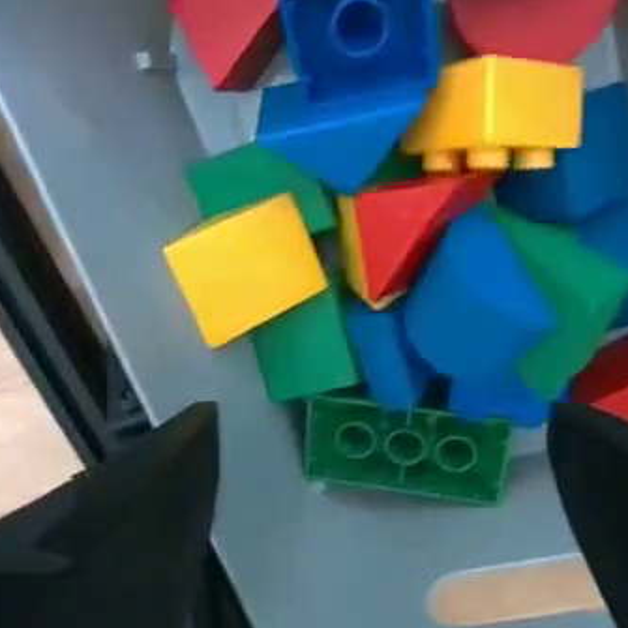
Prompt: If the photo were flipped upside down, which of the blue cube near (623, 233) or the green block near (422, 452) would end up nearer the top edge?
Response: the green block

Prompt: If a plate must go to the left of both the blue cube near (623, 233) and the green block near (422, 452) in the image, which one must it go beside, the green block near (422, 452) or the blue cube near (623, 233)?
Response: the green block

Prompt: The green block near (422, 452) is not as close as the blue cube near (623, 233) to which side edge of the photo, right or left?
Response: right

